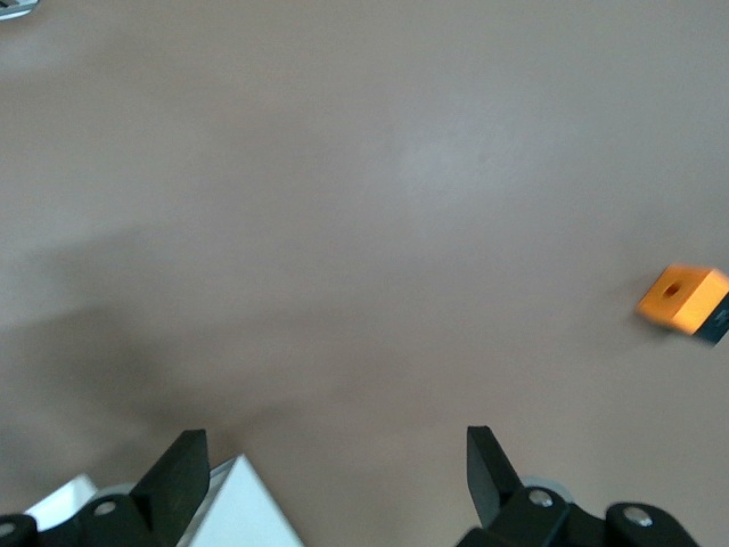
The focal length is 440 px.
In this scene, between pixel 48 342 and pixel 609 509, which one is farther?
pixel 48 342

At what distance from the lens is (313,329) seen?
60.1 cm

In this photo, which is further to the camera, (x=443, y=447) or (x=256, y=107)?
(x=443, y=447)

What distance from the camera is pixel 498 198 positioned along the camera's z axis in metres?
0.58

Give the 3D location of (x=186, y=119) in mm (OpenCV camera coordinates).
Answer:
(-235, -203, 569)

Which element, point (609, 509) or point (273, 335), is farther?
point (273, 335)

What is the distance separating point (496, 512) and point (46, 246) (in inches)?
26.36

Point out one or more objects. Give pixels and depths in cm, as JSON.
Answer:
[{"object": "block", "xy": [681, 299], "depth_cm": 53.6}]

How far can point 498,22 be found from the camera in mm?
556

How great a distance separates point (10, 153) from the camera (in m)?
0.57

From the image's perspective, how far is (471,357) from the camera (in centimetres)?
60.6

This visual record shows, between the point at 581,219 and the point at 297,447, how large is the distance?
499 mm

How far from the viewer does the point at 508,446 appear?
62.1cm

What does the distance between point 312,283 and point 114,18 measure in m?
0.42

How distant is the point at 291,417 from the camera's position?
0.61 meters

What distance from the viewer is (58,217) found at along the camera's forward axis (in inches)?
22.93

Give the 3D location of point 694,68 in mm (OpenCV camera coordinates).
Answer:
(422, -266, 564)

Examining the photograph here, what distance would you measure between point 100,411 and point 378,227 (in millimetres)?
466
